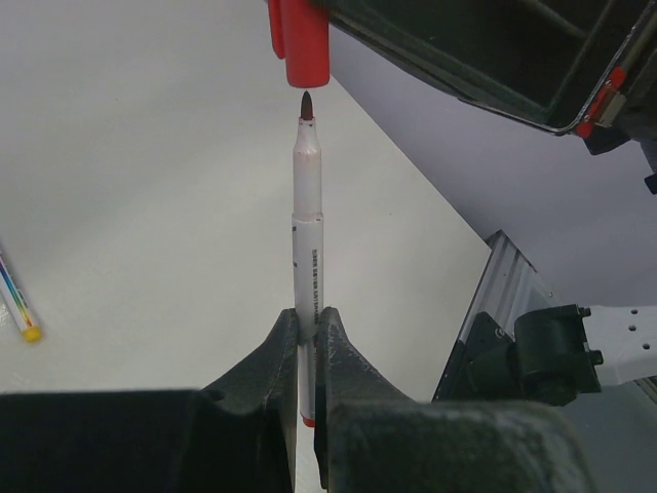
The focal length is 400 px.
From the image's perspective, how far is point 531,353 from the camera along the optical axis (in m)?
0.395

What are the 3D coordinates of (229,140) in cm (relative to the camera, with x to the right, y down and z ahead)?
(-11.8, -12.5, 45.2)

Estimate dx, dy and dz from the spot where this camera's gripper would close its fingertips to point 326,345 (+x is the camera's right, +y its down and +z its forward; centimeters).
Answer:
(0.6, 0.0, -4.2)

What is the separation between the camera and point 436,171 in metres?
0.686

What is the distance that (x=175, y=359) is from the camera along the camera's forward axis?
0.314 metres

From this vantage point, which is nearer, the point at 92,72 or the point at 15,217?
the point at 15,217

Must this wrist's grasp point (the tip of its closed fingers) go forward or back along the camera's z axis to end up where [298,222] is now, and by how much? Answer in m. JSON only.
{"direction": "back", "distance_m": 0.027}

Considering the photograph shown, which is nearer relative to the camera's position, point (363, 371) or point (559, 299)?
point (363, 371)

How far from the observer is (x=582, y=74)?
112 mm

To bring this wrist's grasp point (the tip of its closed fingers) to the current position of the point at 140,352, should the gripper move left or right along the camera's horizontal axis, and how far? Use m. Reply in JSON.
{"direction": "left", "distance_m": 0.140}

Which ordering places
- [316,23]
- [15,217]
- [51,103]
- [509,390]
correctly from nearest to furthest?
[316,23], [15,217], [51,103], [509,390]

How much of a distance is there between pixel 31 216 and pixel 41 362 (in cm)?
11.3

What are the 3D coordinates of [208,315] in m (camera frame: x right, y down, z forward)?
(-0.109, 0.057, 0.346)

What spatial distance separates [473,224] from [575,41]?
2.046 feet

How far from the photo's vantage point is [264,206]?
0.436 m

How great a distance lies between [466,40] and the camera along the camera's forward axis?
104 millimetres

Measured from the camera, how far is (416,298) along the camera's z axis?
50.6 cm

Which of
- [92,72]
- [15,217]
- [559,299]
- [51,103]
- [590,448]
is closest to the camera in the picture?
[15,217]

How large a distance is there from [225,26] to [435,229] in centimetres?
41.2

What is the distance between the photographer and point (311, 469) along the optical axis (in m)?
0.335

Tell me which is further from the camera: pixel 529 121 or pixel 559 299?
pixel 559 299

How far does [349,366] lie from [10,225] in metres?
0.318

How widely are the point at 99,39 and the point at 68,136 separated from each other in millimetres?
137

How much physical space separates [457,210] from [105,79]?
55.4 cm

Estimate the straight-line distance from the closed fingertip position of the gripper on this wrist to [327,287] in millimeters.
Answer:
287

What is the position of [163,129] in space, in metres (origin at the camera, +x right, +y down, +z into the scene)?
(-0.175, -0.123, 0.407)

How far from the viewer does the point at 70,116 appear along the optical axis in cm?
35.7
